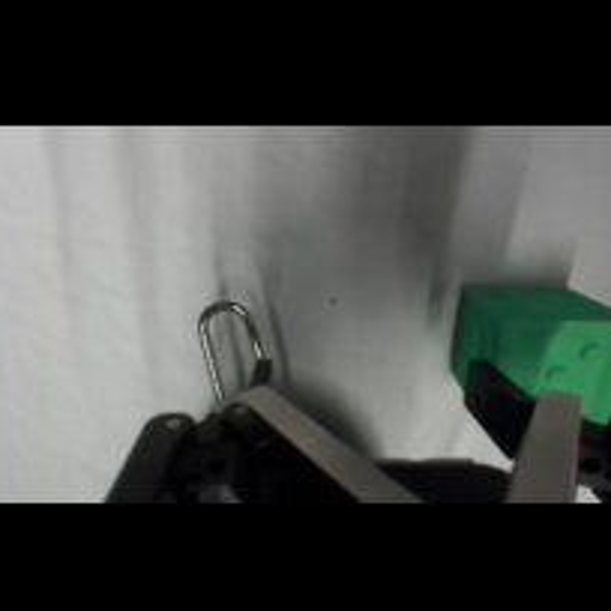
What's the camera depth reading for the green block at 549,345?
a: 111.9 centimeters
b: 58.0 centimeters
c: 30.0 centimeters
d: 15.6 centimeters
=> d: 15.6 centimeters
How far are the spot at 67,450 and the green block at 549,345 from each other?
a: 51.7 centimeters
b: 152.0 centimeters
c: 30.1 centimeters
d: 88.6 centimeters
=> c: 30.1 centimeters
Not the pixel distance, the real one: how far is the spot at 55,265 from the spot at 375,175?
a: 11.8 centimeters
b: 30.5 centimeters
c: 19.0 centimeters
d: 49.1 centimeters
=> c: 19.0 centimeters
Tell me which of the spot at 423,420 and the spot at 375,175 is more distant from the lens.
a: the spot at 423,420
b: the spot at 375,175
=> a: the spot at 423,420
